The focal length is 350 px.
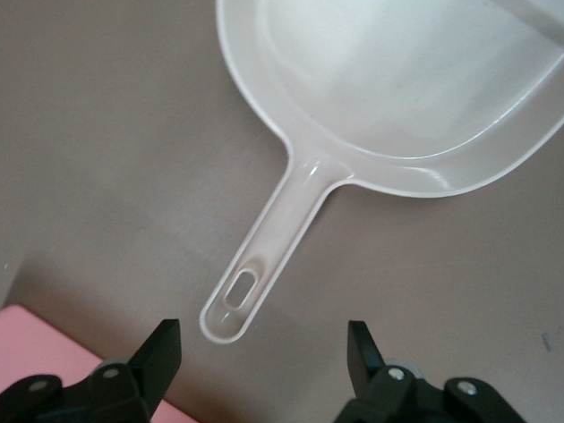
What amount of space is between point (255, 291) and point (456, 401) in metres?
0.147

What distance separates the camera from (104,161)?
295 millimetres

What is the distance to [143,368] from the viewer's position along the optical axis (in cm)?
11.8

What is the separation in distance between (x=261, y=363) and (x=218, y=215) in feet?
0.510

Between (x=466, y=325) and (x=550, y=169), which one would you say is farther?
(x=466, y=325)

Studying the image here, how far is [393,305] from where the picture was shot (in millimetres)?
300

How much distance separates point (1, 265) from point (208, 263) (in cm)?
21.5

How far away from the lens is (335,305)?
0.307 metres

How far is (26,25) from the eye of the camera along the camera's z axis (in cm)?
26.9

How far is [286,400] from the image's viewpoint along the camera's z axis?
13.67 inches

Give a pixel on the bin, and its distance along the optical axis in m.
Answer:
(30, 331), 0.346 m

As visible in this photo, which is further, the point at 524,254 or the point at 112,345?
the point at 112,345

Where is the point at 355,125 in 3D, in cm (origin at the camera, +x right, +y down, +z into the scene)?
(5.4, -6.3, 25.5)

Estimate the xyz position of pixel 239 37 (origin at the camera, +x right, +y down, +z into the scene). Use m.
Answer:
(-0.027, -0.110, 0.219)

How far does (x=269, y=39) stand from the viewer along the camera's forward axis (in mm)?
243

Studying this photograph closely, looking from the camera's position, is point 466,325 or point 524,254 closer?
point 524,254

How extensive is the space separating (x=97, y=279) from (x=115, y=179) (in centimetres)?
10.5

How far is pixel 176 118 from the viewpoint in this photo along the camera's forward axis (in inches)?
10.84
